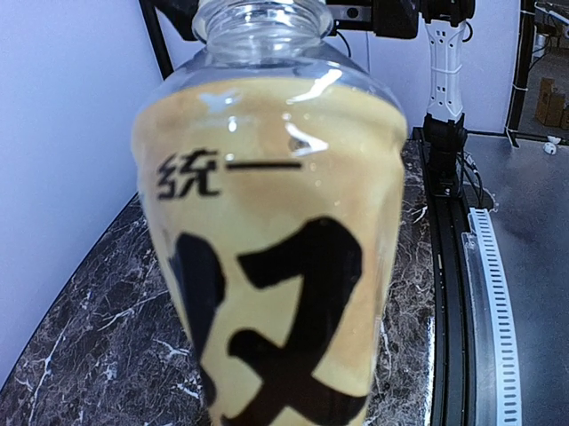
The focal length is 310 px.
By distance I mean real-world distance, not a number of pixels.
[INFO] the spot at 66,342 / the spot at 95,59 distance: 649mm.
[INFO] the spot at 106,352 depth estimate: 416mm.
[INFO] closer one (the spot at 517,277, the spot at 95,59): The spot at 517,277.
[INFO] camera proximity the spot at 66,342 vs the spot at 43,398: The spot at 43,398.
[INFO] the spot at 395,264 distance to camera: 461mm.
[INFO] the spot at 44,106 z-depth: 494mm.
[INFO] the spot at 395,264 / the spot at 44,106 distance: 757mm.
